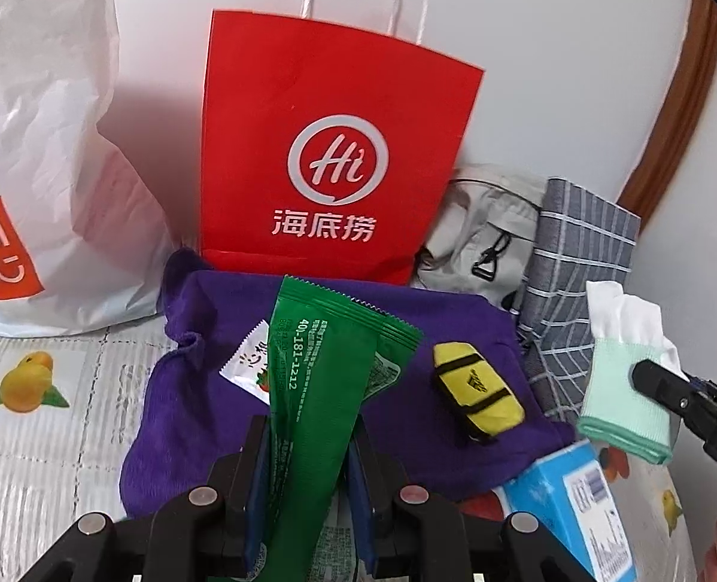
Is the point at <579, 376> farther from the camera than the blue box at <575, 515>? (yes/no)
Yes
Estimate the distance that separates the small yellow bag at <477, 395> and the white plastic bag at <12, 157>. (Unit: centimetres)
I'd say 40.6cm.
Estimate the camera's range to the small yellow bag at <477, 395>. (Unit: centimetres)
It's roughly 32.3cm from the lens.
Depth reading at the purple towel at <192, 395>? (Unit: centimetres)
24.2cm.
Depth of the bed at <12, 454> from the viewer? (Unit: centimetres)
16.5cm, roughly.
